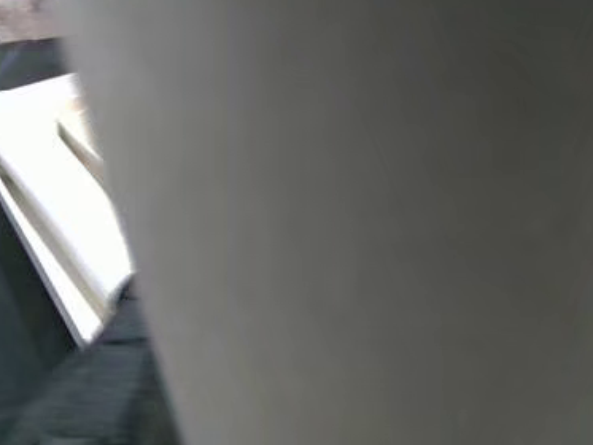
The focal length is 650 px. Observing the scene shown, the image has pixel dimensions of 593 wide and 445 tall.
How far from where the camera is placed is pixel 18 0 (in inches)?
38.37

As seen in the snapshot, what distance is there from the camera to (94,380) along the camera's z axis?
0.071m

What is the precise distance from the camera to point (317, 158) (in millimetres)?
47

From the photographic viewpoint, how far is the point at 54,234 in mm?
350

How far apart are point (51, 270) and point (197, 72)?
0.975 ft

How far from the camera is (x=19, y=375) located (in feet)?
0.954

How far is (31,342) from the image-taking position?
308 mm

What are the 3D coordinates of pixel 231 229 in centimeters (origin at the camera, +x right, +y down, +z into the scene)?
(-0.5, 0.1, 5.4)

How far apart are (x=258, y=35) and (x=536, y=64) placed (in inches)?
0.75

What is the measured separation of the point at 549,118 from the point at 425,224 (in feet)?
0.038

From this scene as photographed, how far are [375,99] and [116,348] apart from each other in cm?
4.6

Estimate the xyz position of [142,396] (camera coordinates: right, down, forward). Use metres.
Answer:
(-0.015, 0.018, 0.068)

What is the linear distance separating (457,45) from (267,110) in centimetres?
1.4

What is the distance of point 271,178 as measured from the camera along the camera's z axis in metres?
0.050

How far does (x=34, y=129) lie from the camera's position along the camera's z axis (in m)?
0.436

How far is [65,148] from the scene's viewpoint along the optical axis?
1.378 ft

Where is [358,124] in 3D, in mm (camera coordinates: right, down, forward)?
(4, -7, 45)
